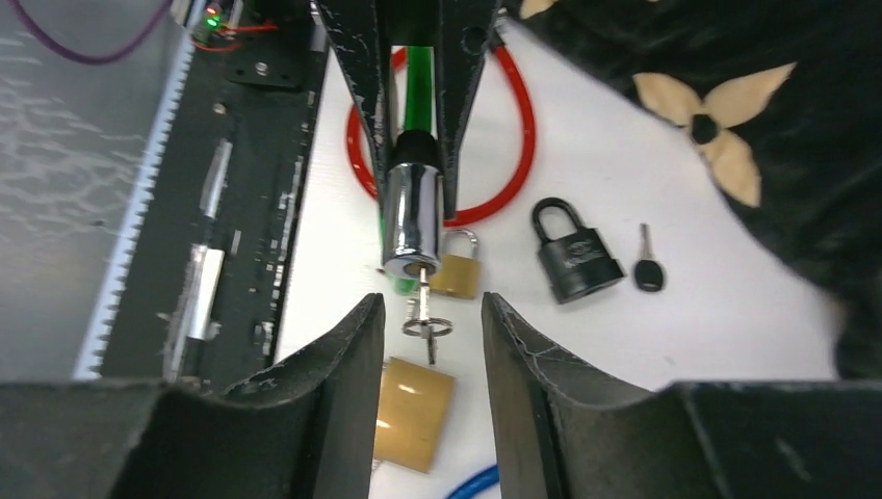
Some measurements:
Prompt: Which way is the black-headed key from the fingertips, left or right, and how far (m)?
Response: 0.177 to the right

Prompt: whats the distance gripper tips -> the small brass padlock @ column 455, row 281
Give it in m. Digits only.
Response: 0.202

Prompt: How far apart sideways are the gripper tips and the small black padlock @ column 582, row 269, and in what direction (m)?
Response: 0.114 to the right

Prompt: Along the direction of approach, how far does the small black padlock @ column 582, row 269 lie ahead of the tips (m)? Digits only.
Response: 0.128

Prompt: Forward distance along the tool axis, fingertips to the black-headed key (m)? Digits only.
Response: 0.143

